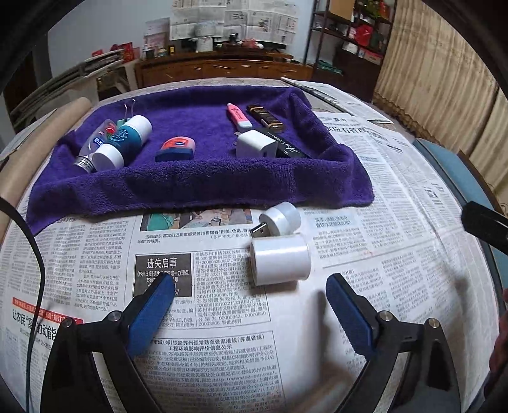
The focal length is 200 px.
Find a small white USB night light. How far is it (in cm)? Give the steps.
Position in the image: (278, 219)
Edge pixels: (251, 234), (298, 213)
Apparent size = sqrt((298 - 251)^2 + (234 - 213)^2) = 51 px
Physical size ≈ 3.4 cm
Distance = focal length * physical size / apparent size = 200 * 3.4 / 51 = 13.3 cm
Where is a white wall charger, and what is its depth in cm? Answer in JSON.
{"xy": [256, 145], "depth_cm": 15.5}
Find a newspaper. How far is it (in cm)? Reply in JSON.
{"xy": [365, 248], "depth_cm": 13.9}
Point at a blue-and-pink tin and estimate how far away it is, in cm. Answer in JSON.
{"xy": [176, 148], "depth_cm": 15.5}
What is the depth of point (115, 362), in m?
0.04
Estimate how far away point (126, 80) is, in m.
1.22
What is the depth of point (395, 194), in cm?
18.6
